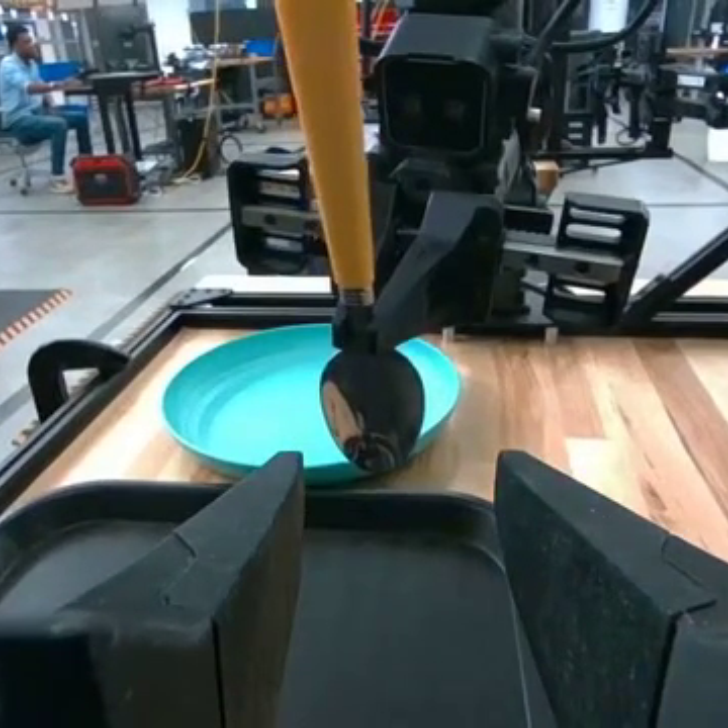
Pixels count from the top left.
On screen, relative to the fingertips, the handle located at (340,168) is higher.
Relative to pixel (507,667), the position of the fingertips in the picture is higher.
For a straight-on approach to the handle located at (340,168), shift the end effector 0.012 metres left and 0.045 metres up.
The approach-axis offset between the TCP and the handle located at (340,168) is 0.096 metres.
